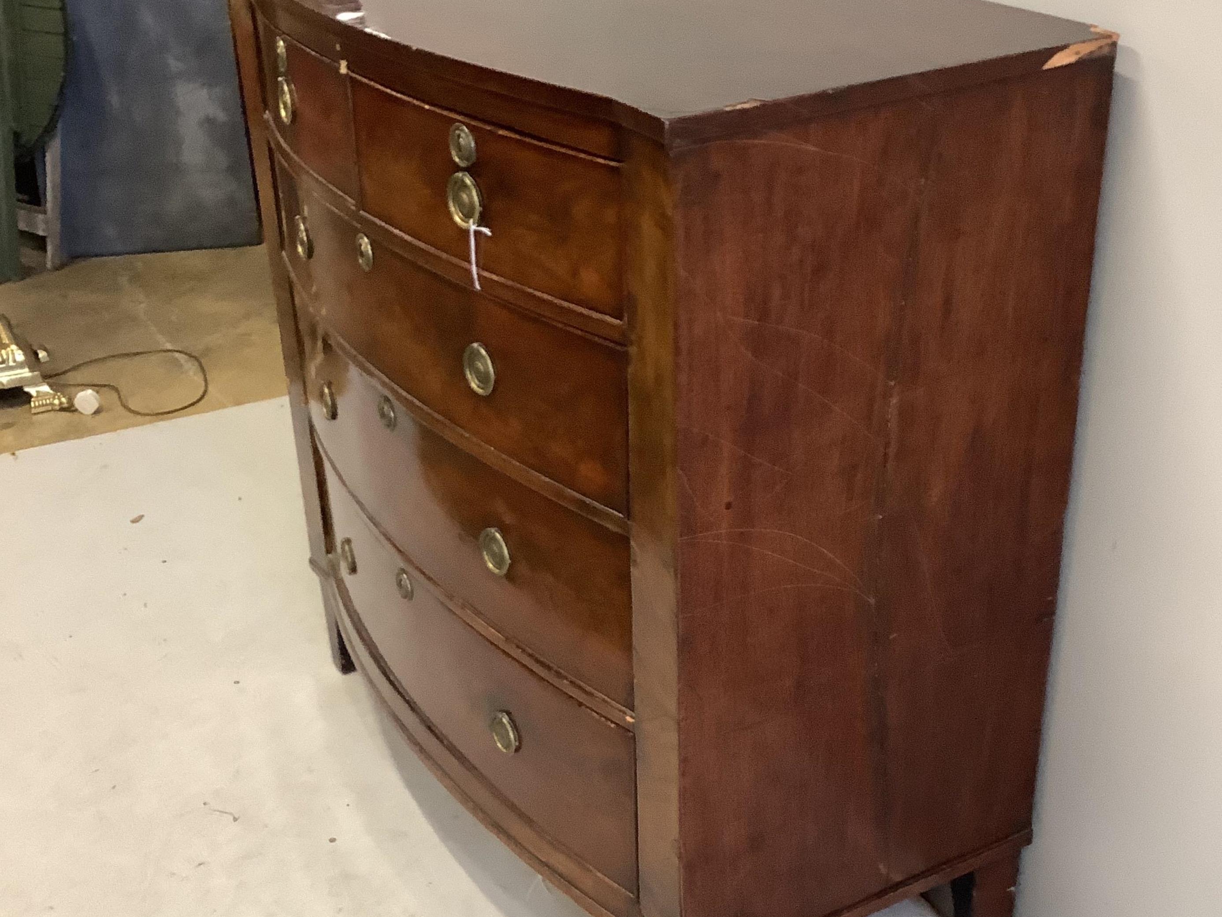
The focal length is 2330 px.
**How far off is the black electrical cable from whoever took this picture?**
In camera coordinates, the black electrical cable has a depth of 4.33 m.

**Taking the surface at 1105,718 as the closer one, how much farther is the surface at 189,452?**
Taking the surface at 1105,718 as the reference, the surface at 189,452 is farther away by 1.44 m.

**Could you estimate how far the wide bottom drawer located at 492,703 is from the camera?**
From the look of it, the wide bottom drawer located at 492,703 is 2.56 m from the camera.

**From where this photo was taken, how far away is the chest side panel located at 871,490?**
The chest side panel located at 871,490 lies at roughly 2.27 m from the camera.

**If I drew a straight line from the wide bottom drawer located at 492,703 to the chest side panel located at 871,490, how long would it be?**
Measured in 3D, the distance from the wide bottom drawer located at 492,703 to the chest side panel located at 871,490 is 0.54 m.

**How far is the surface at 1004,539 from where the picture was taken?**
The z-distance from the camera to the surface at 1004,539 is 2.41 m.

